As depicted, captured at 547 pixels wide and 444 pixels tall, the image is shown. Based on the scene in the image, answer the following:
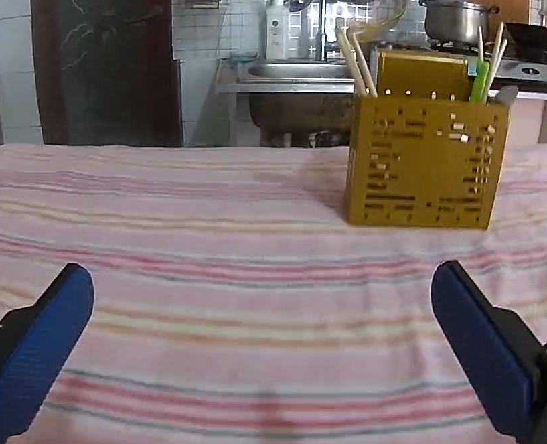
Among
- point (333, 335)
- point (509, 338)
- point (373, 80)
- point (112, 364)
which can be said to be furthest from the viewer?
point (373, 80)

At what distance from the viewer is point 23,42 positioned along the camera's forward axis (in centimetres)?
142.2

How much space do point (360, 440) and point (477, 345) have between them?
5.64 inches

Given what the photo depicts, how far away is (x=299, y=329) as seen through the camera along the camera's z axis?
0.905 feet

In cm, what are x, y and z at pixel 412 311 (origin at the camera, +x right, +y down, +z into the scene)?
(10.0, 6.8, 28.7)

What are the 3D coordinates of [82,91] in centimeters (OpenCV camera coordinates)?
(-82.7, -53.9, 157.9)

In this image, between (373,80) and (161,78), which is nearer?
(373,80)

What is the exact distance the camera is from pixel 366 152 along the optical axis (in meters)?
0.371

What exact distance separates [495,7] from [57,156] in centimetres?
136.9

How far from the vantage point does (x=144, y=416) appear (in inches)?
8.04

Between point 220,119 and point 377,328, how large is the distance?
150.5 centimetres

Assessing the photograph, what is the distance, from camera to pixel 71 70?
152.7cm

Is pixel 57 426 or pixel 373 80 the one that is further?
pixel 373 80

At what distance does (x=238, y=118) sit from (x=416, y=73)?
89.0cm

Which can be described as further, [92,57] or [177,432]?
[92,57]

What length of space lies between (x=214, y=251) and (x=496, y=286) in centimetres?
24.0

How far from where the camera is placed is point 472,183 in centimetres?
37.3

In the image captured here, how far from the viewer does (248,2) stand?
144.3 centimetres

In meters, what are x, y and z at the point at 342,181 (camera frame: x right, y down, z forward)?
(0.082, -0.047, 0.486)

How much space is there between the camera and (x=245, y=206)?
42.6 cm

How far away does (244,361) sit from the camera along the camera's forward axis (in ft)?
0.816

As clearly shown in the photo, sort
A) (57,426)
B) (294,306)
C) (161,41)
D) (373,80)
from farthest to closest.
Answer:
(161,41) > (373,80) > (294,306) > (57,426)

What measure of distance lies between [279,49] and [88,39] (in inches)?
31.75
